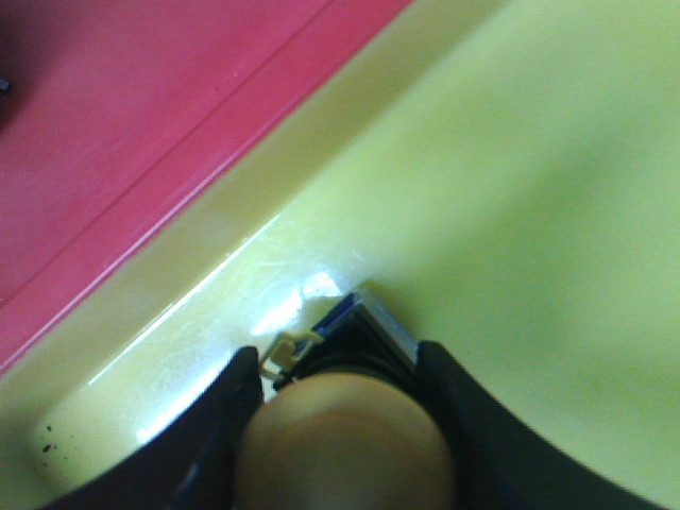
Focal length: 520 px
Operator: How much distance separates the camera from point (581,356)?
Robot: About 15.7 centimetres.
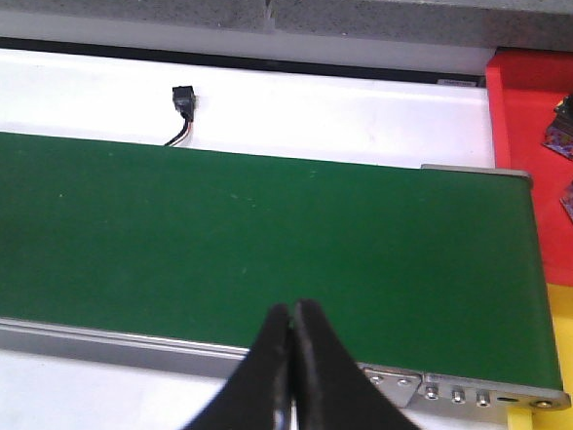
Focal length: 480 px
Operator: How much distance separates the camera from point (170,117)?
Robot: About 48.6 centimetres.
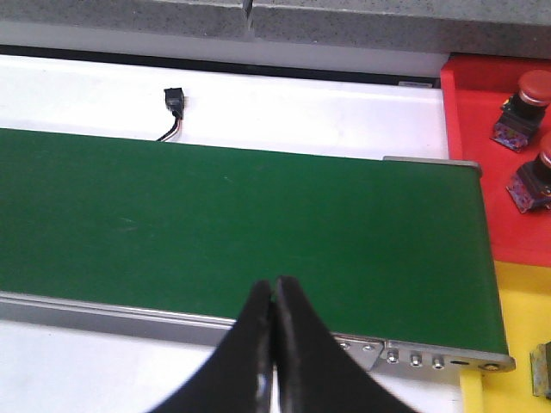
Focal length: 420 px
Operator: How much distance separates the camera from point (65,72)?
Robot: About 53.7 centimetres.
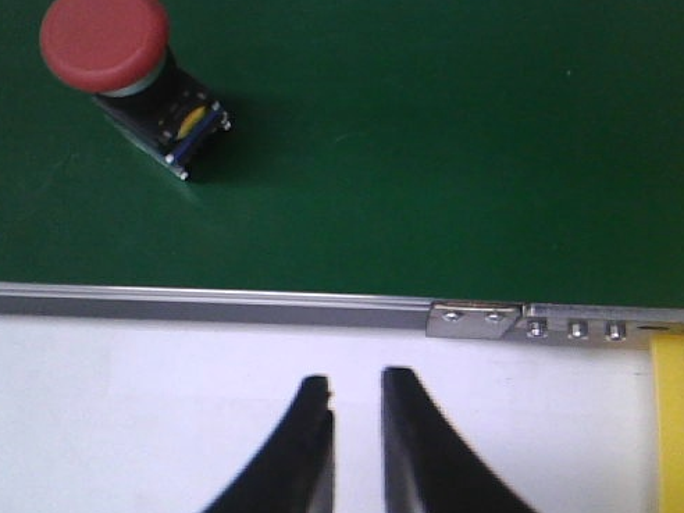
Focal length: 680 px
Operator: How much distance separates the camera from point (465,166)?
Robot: About 26.4 centimetres.
